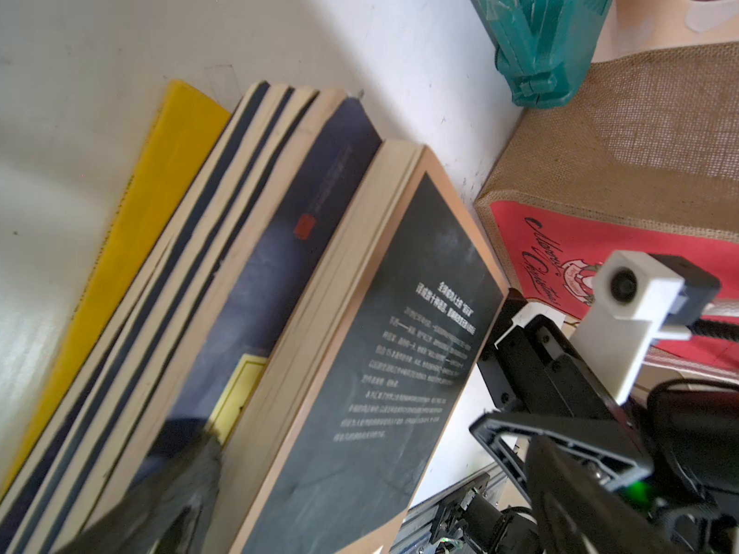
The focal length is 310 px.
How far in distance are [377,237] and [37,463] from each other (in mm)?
150

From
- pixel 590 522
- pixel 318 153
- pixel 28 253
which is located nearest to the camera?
pixel 590 522

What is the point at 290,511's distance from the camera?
0.103 meters

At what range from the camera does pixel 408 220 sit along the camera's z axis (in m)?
0.104

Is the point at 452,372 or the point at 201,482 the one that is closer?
the point at 201,482

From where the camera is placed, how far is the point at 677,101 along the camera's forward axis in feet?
0.825

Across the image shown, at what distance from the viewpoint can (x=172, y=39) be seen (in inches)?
4.84

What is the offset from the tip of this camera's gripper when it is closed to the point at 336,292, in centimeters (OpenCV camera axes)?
(-1.1, -4.6, 0.0)

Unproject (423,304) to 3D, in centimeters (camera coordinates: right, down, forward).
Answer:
(2.2, 1.1, 12.6)

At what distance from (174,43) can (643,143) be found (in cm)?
34.6

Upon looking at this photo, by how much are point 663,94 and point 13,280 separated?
0.430 meters

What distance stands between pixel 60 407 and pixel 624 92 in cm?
43.7

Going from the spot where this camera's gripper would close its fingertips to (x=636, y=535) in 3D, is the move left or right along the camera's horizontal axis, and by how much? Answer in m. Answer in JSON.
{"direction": "right", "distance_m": 0.050}

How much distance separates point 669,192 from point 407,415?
0.267 meters

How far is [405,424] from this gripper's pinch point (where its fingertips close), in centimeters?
5.8

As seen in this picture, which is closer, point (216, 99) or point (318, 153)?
point (318, 153)

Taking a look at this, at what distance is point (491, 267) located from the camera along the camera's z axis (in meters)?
0.168

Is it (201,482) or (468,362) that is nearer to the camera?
(201,482)

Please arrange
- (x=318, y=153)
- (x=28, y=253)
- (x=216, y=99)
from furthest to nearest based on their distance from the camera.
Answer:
(x=216, y=99)
(x=28, y=253)
(x=318, y=153)

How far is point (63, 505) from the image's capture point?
96 mm

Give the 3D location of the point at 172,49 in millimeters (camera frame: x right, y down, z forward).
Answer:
(-79, -85, 124)

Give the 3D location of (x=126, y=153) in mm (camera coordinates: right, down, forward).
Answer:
(-96, -46, 123)

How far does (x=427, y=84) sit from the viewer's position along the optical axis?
222mm

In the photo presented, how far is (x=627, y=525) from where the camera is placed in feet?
0.201

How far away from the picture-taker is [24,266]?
113mm

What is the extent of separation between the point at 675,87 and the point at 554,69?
0.103 metres

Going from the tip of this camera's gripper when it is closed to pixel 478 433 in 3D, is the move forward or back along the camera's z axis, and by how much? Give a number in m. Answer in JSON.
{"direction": "forward", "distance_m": 0.088}
